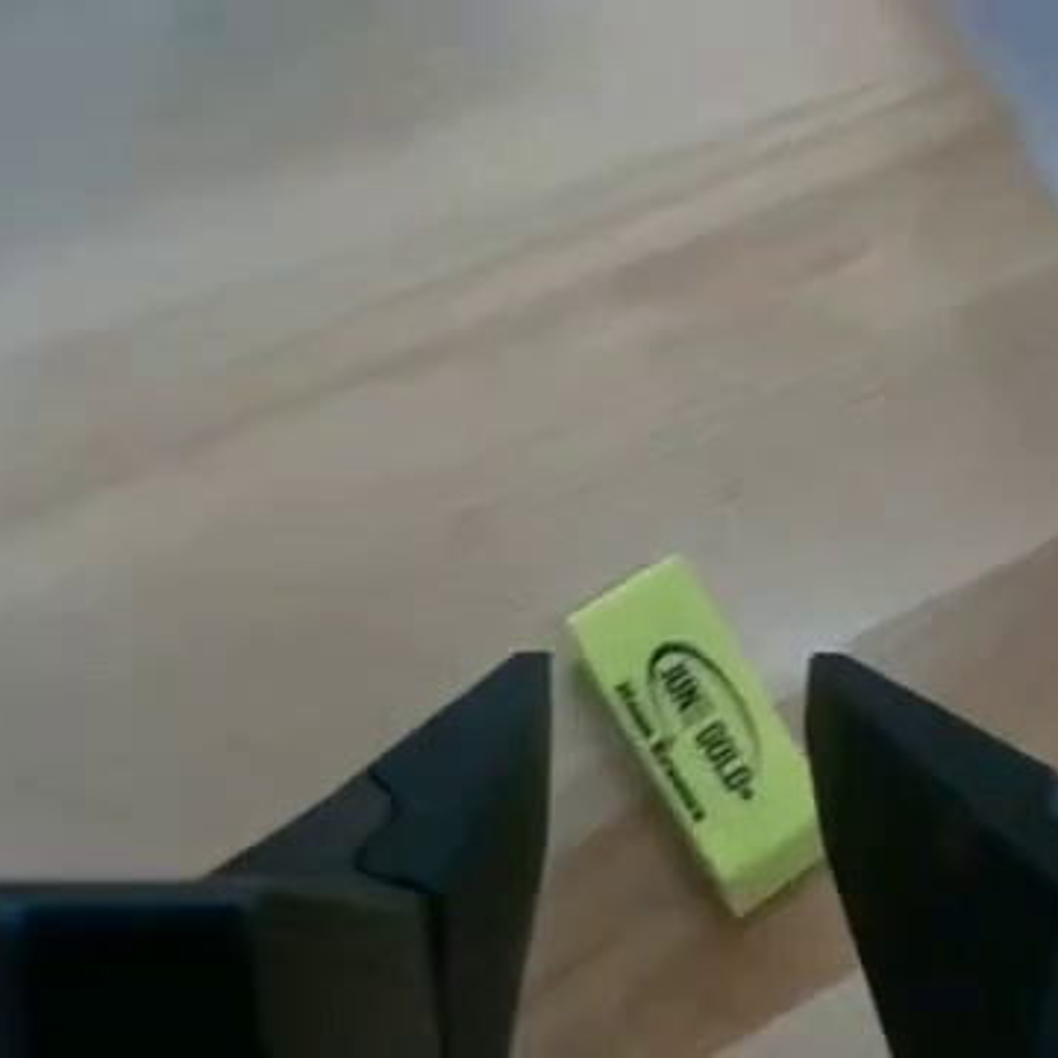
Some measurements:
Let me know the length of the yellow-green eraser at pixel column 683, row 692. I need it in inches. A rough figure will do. 2in.
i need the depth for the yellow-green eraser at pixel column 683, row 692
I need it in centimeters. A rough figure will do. 14cm.
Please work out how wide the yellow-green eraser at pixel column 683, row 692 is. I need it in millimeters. 22mm.
